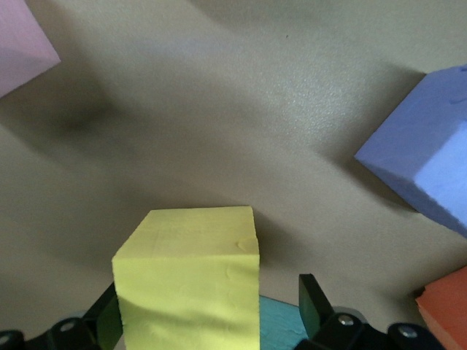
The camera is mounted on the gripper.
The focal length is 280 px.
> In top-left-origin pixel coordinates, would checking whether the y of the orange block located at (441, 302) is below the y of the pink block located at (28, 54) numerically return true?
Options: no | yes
no
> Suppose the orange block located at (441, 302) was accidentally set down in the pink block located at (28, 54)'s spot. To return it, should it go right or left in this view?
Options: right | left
right
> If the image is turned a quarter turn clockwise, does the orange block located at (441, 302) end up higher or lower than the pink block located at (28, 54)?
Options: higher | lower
lower
